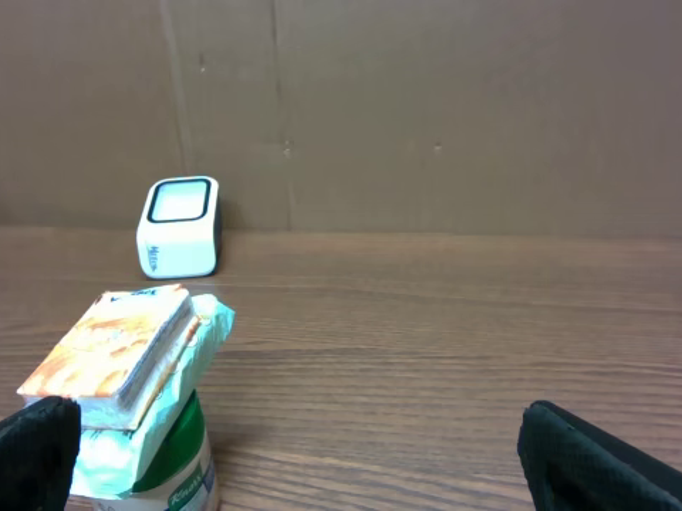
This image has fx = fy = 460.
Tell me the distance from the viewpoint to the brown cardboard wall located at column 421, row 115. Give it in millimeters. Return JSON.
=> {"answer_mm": 563}
